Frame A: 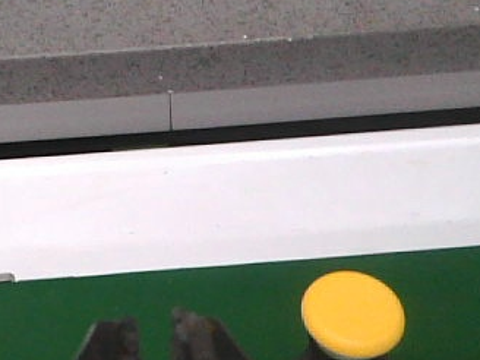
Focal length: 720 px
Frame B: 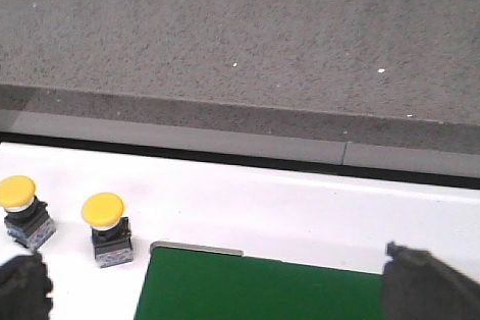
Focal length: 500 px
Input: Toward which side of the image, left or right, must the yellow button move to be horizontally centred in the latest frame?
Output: Right.
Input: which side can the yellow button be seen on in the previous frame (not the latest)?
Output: Right.
